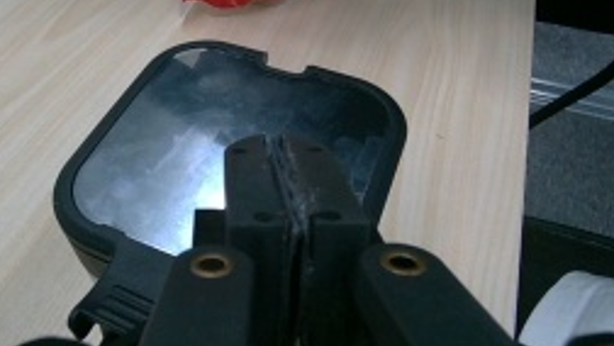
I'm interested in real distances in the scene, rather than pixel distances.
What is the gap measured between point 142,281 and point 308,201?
3.4cm

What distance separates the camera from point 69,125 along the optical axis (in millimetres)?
242

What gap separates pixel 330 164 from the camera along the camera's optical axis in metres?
0.098

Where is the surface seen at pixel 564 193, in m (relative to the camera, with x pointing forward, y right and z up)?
(0.928, 0.412, -0.032)

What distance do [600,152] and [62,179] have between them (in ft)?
3.377

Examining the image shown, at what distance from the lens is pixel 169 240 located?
0.107m

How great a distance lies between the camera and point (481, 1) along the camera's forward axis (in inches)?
13.17

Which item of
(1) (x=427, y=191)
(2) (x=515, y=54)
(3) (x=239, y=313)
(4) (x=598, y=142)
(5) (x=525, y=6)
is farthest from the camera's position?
(4) (x=598, y=142)

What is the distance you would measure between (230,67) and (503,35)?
21.5 centimetres

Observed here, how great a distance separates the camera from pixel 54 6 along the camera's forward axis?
296 mm

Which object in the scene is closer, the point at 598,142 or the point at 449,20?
the point at 449,20

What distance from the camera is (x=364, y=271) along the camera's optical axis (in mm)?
74

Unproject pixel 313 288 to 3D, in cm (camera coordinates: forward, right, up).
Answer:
(8.2, 0.1, -1.7)

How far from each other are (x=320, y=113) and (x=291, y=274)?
59mm

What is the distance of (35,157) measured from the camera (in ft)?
0.750

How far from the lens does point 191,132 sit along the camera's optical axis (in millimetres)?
131

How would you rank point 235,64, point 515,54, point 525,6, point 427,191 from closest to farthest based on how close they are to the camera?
point 235,64
point 427,191
point 515,54
point 525,6

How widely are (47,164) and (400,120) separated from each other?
0.165 m

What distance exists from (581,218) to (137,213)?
2.993 ft

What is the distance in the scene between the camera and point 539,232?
412 millimetres

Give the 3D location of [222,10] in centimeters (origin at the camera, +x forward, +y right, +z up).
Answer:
(30.7, -5.0, 9.7)

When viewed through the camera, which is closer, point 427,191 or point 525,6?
point 427,191
